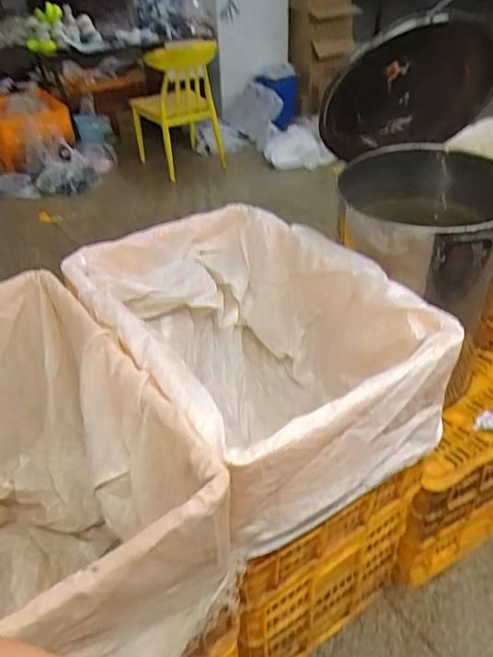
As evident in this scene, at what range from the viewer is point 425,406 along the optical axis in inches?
35.25

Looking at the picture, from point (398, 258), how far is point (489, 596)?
90.2 cm

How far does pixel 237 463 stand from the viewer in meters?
0.667

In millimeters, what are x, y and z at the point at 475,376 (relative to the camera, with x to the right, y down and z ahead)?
(602, 127, 1382)

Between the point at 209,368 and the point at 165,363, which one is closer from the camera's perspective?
the point at 165,363

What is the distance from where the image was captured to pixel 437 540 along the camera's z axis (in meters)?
1.289

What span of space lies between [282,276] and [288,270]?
26mm

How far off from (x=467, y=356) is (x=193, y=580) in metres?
0.854

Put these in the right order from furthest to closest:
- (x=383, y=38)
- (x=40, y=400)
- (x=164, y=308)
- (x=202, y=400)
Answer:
(x=164, y=308) → (x=40, y=400) → (x=383, y=38) → (x=202, y=400)

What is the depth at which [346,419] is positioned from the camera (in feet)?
2.432

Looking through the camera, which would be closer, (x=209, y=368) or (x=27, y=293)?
(x=27, y=293)

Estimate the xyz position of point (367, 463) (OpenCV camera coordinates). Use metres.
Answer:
(0.185, 0.206, 0.804)

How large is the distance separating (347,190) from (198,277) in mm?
421

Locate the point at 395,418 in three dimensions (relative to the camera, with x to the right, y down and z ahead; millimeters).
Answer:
(226, 136, 802)

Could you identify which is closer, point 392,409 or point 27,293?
point 392,409

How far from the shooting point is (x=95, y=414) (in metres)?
0.818

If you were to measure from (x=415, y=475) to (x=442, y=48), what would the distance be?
0.849 m

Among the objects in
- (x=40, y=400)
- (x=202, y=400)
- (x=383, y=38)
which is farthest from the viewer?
(x=40, y=400)

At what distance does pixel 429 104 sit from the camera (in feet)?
3.835

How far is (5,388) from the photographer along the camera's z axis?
3.603 ft

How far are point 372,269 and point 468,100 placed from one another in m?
0.502

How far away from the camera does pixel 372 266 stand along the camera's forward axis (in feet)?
3.352

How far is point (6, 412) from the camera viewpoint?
3.631 feet
